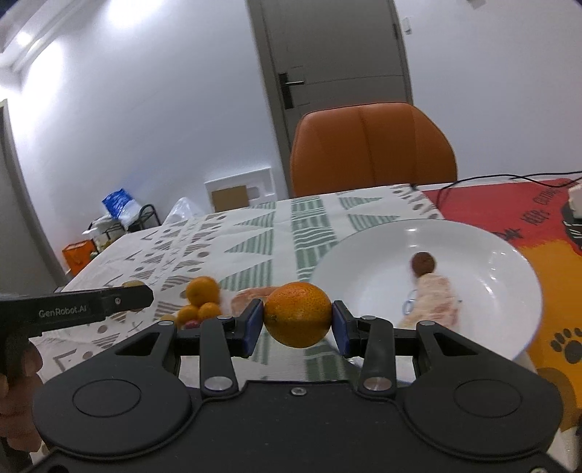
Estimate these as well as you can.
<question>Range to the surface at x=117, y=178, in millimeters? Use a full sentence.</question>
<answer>From where the picture was taken, the surface at x=117, y=178 is about 1702 mm away.</answer>
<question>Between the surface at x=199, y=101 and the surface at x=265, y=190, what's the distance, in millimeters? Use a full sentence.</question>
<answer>A straight line from the surface at x=199, y=101 to the surface at x=265, y=190 would be 735 mm long.</answer>
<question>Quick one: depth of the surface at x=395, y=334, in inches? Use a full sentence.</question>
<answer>The z-distance from the camera to the surface at x=395, y=334 is 3.5 in.</answer>
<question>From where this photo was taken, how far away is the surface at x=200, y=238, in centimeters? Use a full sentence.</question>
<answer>The surface at x=200, y=238 appears at a camera distance of 44.0 cm.</answer>
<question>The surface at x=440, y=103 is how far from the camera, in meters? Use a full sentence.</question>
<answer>The surface at x=440, y=103 is at a depth of 1.100 m.</answer>
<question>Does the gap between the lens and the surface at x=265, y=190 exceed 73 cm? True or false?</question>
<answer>true</answer>
